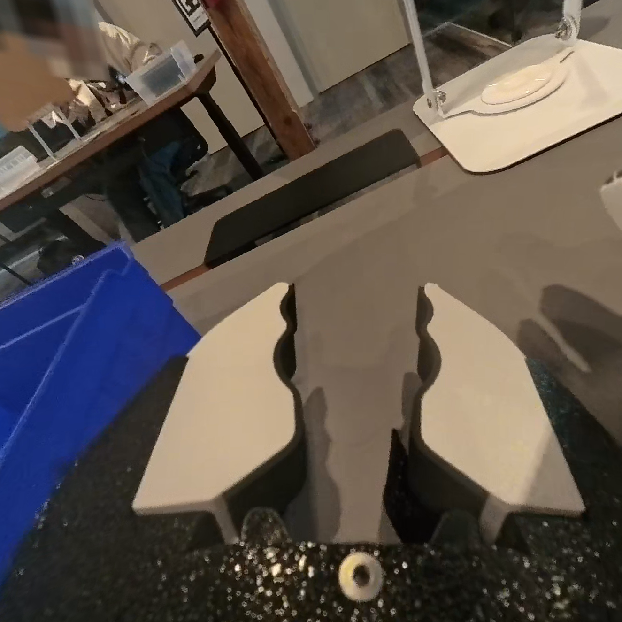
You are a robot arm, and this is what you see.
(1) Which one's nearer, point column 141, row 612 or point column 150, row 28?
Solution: point column 141, row 612
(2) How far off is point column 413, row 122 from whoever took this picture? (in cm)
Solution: 41.6 centimetres
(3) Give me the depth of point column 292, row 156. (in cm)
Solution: 243.1 centimetres
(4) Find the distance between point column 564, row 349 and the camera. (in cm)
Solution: 16.6 centimetres
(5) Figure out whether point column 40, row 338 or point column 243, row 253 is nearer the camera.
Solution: point column 40, row 338
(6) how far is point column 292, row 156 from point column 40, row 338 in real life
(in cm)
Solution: 235.0 centimetres
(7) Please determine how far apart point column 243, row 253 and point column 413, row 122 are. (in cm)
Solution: 24.0 centimetres
